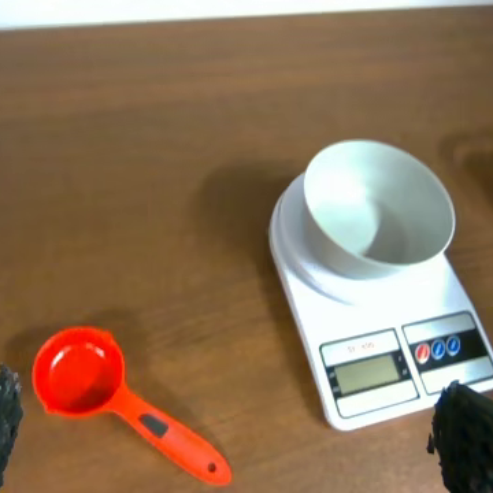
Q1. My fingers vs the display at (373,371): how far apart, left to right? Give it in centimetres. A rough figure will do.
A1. right by 11 centimetres

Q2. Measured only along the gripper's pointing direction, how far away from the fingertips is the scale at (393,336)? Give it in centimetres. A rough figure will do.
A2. 21 centimetres

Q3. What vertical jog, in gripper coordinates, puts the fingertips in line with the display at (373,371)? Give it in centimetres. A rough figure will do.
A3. down by 16 centimetres

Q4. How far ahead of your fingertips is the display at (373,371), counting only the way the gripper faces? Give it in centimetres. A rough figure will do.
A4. 19 centimetres

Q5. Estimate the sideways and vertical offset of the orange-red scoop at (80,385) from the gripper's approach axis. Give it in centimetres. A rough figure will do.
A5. left by 11 centimetres; down by 15 centimetres

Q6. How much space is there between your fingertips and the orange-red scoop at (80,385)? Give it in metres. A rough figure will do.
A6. 0.25 metres

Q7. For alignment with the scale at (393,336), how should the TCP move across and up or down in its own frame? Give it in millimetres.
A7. right by 126 millimetres; down by 146 millimetres

